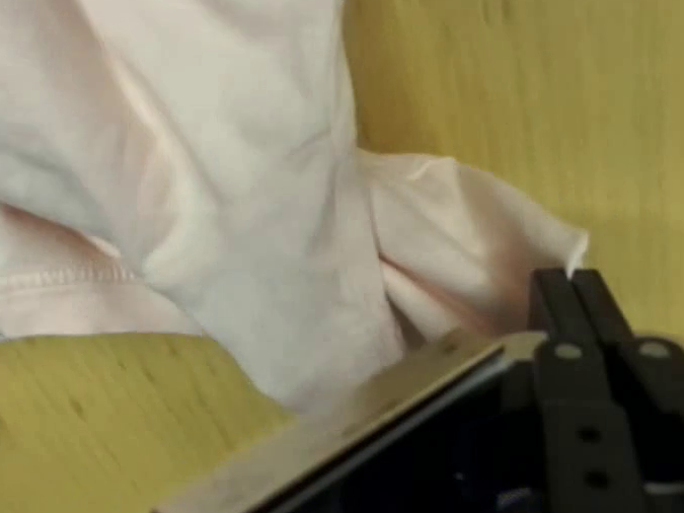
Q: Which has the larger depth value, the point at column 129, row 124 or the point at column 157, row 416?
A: The point at column 157, row 416, I'd say.
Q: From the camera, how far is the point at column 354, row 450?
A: I'd estimate 101 millimeters.
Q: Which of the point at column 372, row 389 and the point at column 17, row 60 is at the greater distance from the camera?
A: The point at column 17, row 60.
